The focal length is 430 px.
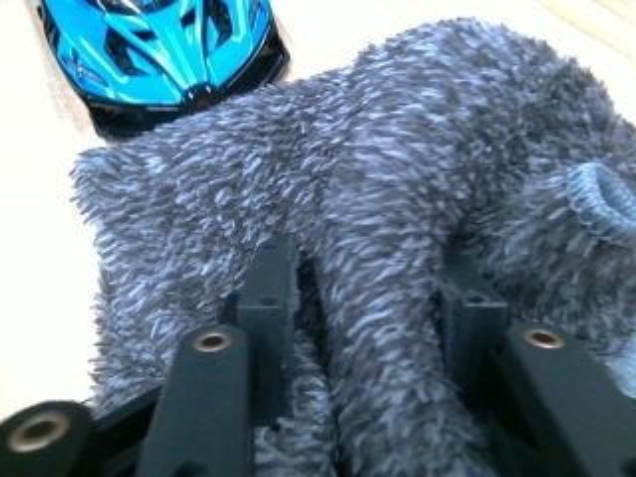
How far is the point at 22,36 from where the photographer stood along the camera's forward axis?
15.9 centimetres

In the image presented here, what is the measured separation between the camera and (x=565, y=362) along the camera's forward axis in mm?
60

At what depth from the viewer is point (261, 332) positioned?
0.068 metres

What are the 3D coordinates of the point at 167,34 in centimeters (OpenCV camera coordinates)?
(-4.6, -6.2, 13.1)

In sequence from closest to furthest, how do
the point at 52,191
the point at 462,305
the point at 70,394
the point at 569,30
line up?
1. the point at 462,305
2. the point at 70,394
3. the point at 52,191
4. the point at 569,30

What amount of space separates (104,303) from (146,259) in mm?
16

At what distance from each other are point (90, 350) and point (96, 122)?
0.238ft

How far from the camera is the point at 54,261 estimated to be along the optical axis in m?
0.122

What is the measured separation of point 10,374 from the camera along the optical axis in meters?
0.109

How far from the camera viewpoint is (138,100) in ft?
0.430

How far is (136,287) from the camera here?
3.76 inches

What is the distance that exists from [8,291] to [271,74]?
0.333 feet

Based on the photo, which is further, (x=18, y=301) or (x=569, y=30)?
(x=569, y=30)

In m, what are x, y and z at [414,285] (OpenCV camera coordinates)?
(0.017, 0.008, 0.075)

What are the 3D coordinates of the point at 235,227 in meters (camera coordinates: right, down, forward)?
(-0.018, -0.002, 0.097)

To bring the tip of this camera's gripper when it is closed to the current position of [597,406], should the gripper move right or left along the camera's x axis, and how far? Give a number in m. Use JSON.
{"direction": "right", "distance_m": 0.025}

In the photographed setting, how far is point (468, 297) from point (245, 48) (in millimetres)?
108

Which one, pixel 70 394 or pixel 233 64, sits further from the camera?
pixel 233 64

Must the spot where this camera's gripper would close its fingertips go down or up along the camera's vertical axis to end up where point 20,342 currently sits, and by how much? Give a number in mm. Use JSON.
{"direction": "down", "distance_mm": 21}

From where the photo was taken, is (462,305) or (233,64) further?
(233,64)

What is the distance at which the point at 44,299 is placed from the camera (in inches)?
4.61

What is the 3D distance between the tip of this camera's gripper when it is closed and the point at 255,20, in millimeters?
86

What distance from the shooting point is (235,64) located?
13.6cm

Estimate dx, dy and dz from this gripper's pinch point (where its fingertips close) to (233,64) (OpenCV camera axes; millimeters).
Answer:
(-35, -61, 23)

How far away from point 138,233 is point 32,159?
66 millimetres

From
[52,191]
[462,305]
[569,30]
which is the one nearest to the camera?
[462,305]
